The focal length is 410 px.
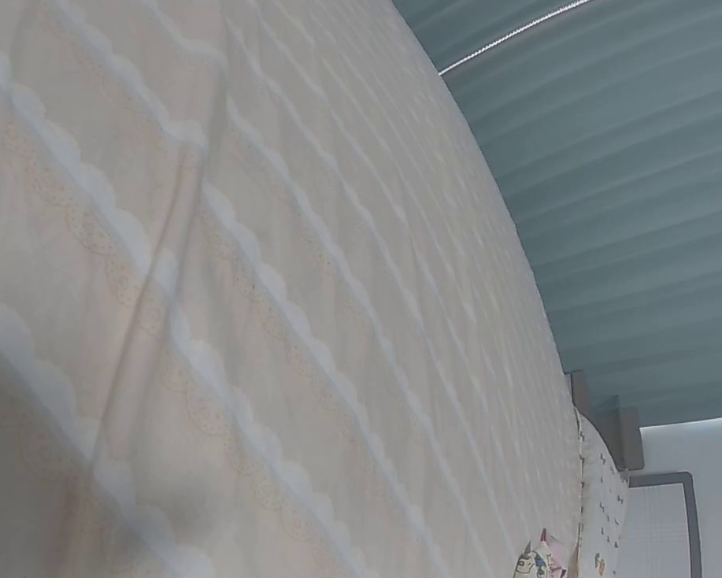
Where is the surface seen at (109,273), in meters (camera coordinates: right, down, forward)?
(-0.104, -0.011, 0.153)

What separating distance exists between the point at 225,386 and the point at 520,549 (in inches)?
24.50

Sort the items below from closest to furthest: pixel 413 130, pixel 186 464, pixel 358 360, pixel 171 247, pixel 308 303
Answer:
pixel 186 464, pixel 171 247, pixel 308 303, pixel 358 360, pixel 413 130

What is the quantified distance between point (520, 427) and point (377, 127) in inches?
20.39

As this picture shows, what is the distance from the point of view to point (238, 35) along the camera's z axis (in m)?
0.32

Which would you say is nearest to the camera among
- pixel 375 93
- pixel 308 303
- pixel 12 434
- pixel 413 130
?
pixel 12 434

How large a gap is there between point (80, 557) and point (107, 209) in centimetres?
15.0

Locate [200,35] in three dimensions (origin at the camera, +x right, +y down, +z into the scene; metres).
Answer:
(-0.100, -0.191, 0.271)

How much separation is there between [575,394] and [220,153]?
75.28 inches

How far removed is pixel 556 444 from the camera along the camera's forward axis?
3.302ft

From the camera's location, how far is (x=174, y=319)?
0.17 metres

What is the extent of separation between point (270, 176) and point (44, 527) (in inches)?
9.73

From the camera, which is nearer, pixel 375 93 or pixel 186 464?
pixel 186 464

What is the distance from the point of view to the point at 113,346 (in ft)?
0.47

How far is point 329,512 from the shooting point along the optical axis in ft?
0.74

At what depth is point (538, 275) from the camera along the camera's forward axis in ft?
5.45

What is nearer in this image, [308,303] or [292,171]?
[308,303]

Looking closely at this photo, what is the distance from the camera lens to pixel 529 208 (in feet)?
5.07

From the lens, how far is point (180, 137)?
21.8 cm

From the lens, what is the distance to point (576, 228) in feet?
5.02

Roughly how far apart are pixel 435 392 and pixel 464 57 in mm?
1313

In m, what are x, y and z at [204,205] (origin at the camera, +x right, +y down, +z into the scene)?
(-0.083, -0.048, 0.217)

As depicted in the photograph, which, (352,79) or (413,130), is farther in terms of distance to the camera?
(413,130)
